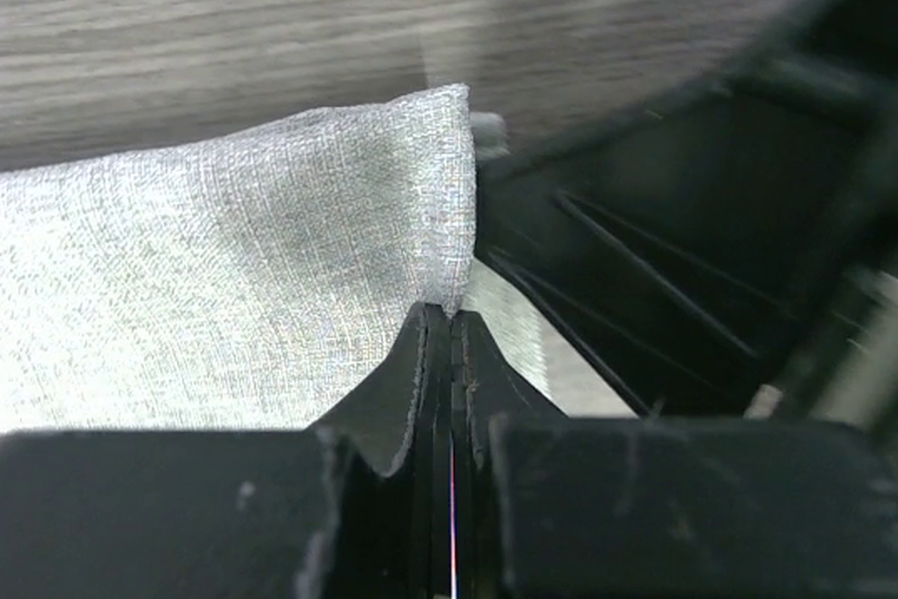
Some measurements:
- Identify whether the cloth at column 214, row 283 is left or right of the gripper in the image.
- The answer is left.
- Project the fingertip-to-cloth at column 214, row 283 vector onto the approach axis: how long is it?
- About 1.2 cm.
